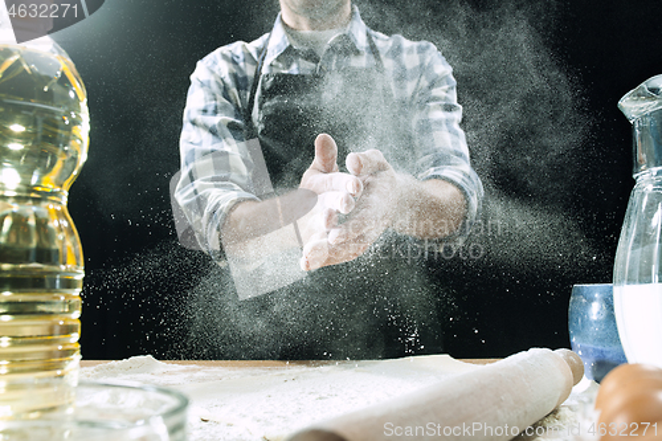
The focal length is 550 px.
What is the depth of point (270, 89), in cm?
92.5
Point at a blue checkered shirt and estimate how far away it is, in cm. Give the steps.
Location: (231, 99)
Edges: (180, 139), (456, 94)
Apparent size = √((456 - 180)² + (139 - 94)²) = 280 px
True size ≈ 47.3 cm
Depth = focal length · true size / apparent size = 550 · 47.3 / 280 = 92.9 cm
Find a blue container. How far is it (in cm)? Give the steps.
Location: (595, 330)
Edges: (587, 285), (601, 379)
Apparent size = √((601 - 587)² + (379 - 285)²) = 95 px
True size ≈ 10.7 cm
Depth = focal length · true size / apparent size = 550 · 10.7 / 95 = 61.9 cm
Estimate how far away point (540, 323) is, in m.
0.90
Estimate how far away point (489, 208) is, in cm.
92.7
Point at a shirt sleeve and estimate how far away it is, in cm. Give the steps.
Location: (212, 150)
Edges: (209, 253), (217, 54)
Apparent size = √((217 - 209)² + (253 - 54)²) = 199 px
True size ≈ 33.5 cm
Depth = focal length · true size / apparent size = 550 · 33.5 / 199 = 92.6 cm
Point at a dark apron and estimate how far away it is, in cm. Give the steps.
Location: (363, 284)
Edges: (323, 74), (344, 358)
Apparent size = √((344 - 323)² + (358 - 74)²) = 285 px
True size ≈ 47.4 cm
Depth = focal length · true size / apparent size = 550 · 47.4 / 285 = 91.5 cm
